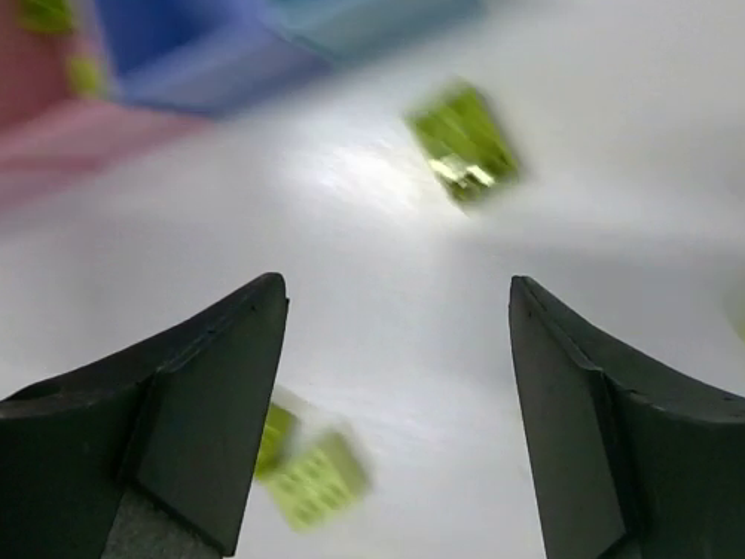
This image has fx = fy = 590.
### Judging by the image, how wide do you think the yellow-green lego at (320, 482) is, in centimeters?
4.3 centimeters

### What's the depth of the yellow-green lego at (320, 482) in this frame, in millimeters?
276 millimeters

